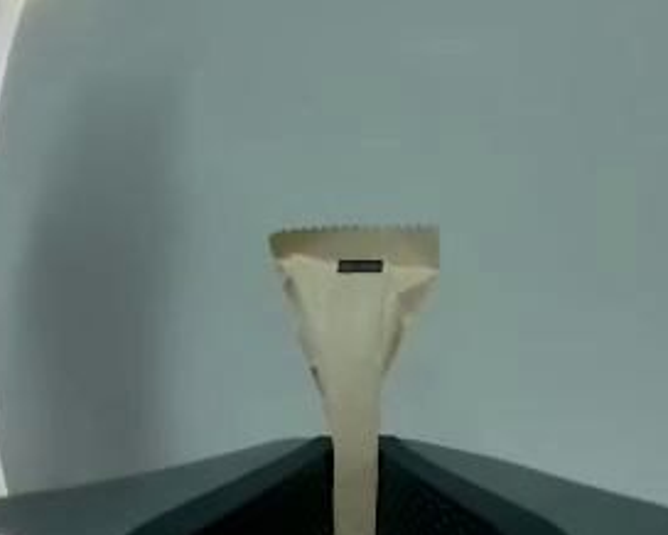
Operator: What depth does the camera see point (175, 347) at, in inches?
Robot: ~15.6 in
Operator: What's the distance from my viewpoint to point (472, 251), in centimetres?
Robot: ~33.5 cm
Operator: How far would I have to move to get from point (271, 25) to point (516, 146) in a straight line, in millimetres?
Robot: ~309 mm
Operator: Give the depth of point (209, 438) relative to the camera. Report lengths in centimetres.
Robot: ~38.5 cm
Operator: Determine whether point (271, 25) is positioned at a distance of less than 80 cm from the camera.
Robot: yes
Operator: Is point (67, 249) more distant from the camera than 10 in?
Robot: yes
